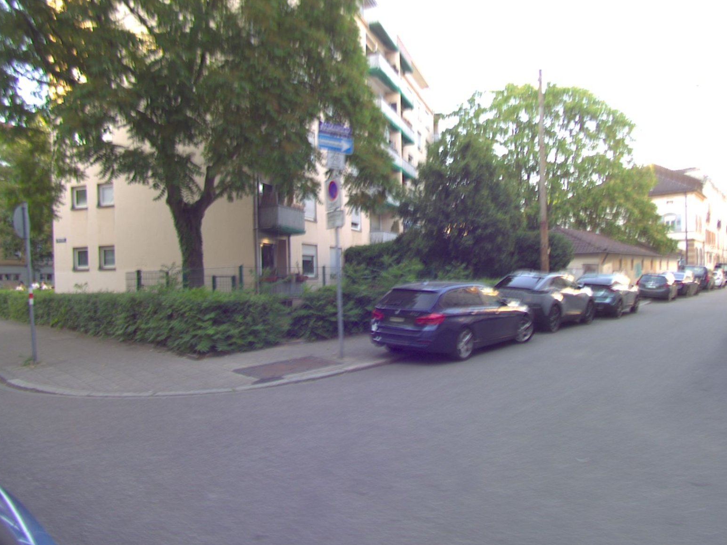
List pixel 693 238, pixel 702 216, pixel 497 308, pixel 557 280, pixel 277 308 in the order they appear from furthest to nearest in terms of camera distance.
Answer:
pixel 702 216 → pixel 693 238 → pixel 557 280 → pixel 277 308 → pixel 497 308

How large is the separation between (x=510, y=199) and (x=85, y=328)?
15106 mm

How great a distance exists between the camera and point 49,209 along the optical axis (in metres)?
16.6

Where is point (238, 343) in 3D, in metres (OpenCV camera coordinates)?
(-2.52, 1.41, 9.70)

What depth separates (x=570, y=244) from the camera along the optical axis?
68.2 ft

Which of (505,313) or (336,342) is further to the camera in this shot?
(336,342)

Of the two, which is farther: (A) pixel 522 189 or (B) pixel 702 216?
(B) pixel 702 216

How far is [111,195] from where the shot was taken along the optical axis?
71.7 ft

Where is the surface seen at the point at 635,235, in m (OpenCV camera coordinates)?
(20.77, -2.71, 34.82)

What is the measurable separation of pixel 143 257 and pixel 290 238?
633 centimetres

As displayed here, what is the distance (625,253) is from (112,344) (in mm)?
29504

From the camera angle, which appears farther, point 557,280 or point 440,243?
point 440,243

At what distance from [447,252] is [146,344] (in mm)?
12564

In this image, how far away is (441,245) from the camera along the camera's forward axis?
19.8 meters

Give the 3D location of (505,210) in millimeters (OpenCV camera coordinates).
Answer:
(5316, -2232, 17317)

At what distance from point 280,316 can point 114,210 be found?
49.2 feet

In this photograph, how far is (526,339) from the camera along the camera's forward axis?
10545 millimetres

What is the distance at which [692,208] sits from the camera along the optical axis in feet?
158

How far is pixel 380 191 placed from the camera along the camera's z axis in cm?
1464

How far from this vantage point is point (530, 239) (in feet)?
68.5

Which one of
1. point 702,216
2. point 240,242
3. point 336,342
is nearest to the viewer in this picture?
point 336,342

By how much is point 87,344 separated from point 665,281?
2524cm

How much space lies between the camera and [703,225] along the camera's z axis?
52630 mm
